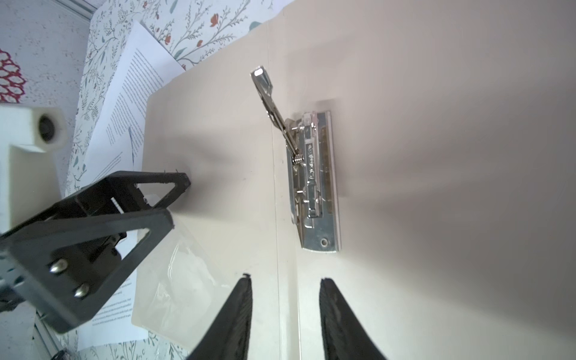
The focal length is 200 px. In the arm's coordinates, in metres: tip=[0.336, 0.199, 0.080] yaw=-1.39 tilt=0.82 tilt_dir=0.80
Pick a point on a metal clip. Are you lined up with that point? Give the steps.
Metal clip: pixel (307, 134)
Where the gripper would land, going straight down: (330, 260)
Error right in the picture ≈ -0.013 m
Error up in the picture ≈ 0.092 m
Picture right, in the arm's axes = (cos(yaw), sin(yaw)) = (cos(-1.39), sin(-1.39)) = (0.180, -0.984)
Picture up, in the arm's axes = (-sin(yaw), cos(yaw)) = (0.984, 0.180)
Move = error right * picture right + error up * picture up = -0.013 * (0.180, -0.984) + 0.092 * (0.984, 0.180) = (0.088, 0.029) m
Goal = tip + move = (0.336, 0.199) + (0.088, 0.029) = (0.424, 0.228) m
Length of the move = sqrt(0.088^2 + 0.029^2) = 0.093 m
Lined up (within 0.02 m)? 0.093 >= 0.02, so no
